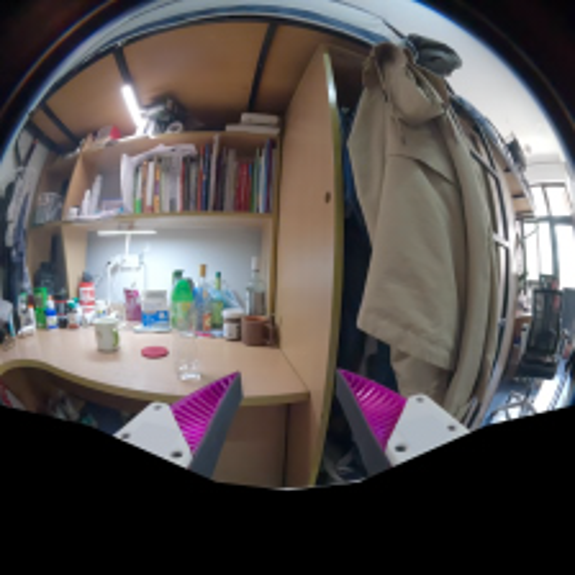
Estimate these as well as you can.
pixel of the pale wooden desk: (116, 373)
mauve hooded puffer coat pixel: no mauve hooded puffer coat in view
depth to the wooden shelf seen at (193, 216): 74.5 cm
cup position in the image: (106, 334)
